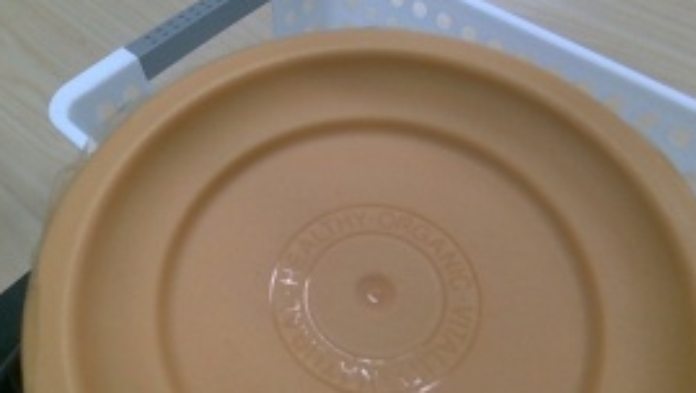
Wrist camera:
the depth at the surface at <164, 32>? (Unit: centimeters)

24 centimeters

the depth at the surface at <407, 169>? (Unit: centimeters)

8 centimeters

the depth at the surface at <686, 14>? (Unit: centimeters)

39 centimeters

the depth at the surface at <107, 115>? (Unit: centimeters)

23 centimeters

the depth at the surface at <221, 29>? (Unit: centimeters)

27 centimeters

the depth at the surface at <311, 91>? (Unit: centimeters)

8 centimeters

